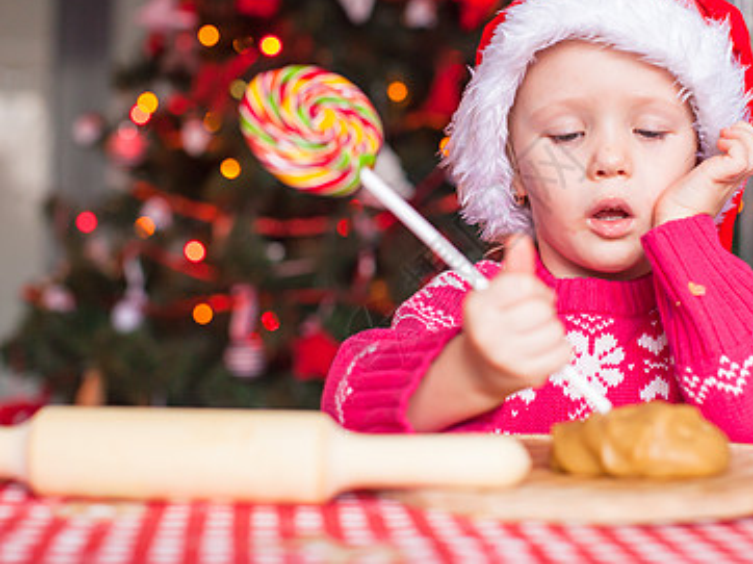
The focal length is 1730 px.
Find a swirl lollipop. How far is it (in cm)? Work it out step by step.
Pixel: (340, 157)
Edge pixels: (256, 78), (610, 406)
Size in pixels = sqrt((610 - 256)**2 + (406 - 78)**2) = 483 px
True size ~ 27.7 cm
Distance = focal length * true size / size in pixels = 1730 * 27.7 / 483 = 99.2 cm
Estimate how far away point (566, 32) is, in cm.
123.1
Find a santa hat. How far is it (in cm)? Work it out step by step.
Pixel: (614, 21)
Edge pixels: (448, 146), (731, 5)
Size in pixels = sqrt((731 - 448)**2 + (146 - 5)**2) = 316 px
True size ~ 23.1 cm
Distance = focal length * true size / size in pixels = 1730 * 23.1 / 316 = 126.5 cm
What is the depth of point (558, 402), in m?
1.243
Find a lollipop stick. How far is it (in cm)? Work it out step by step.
Pixel: (460, 265)
Edge pixels: (362, 169), (608, 411)
Size in pixels = sqrt((608 - 362)**2 + (411 - 169)**2) = 345 px
True size ~ 19.3 cm
Distance = focal length * true size / size in pixels = 1730 * 19.3 / 345 = 96.8 cm
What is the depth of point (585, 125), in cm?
120.1
